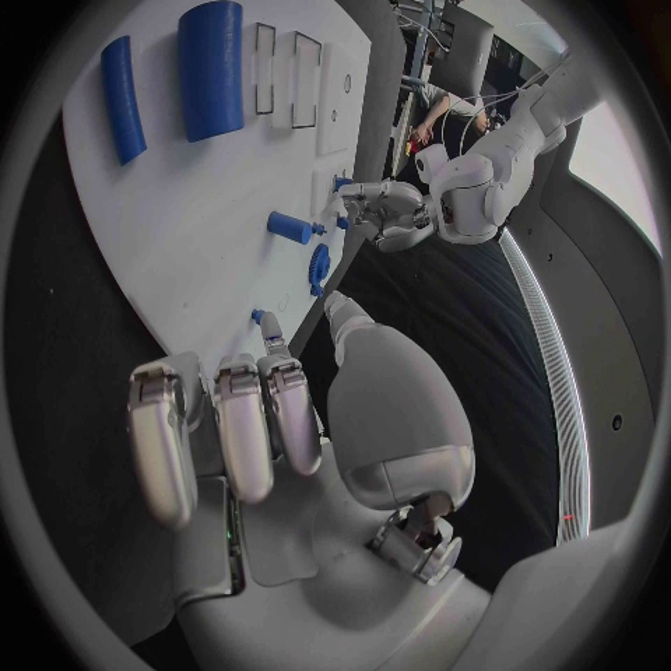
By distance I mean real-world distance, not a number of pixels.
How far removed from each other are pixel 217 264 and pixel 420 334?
0.978m

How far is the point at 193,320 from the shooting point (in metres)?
0.108

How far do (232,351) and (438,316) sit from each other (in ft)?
3.699

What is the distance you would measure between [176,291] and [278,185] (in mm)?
116

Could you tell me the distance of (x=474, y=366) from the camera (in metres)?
0.859

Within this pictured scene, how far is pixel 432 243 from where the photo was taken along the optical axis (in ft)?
4.802

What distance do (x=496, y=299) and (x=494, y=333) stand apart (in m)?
0.438

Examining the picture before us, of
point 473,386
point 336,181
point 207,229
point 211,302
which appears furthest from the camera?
point 473,386

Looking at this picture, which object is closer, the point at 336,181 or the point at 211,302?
the point at 211,302

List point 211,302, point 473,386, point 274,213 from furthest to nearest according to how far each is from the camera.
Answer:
point 473,386
point 274,213
point 211,302

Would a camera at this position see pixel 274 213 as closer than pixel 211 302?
No

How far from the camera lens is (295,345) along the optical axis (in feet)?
1.226

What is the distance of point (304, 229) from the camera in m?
0.141

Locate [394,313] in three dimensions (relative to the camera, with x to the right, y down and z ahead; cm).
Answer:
(34.4, -9.3, 96.1)

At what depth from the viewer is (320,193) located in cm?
22.3

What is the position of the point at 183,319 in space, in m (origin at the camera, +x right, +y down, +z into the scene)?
(-0.095, -0.008, 0.100)

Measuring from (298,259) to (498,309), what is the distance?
1.687 meters

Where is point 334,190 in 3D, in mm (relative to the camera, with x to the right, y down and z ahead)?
(7, -180, 259)

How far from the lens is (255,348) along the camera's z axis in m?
0.202

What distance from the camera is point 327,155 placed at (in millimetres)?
210

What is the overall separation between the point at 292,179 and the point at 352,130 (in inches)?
6.81

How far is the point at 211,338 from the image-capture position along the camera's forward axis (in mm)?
130
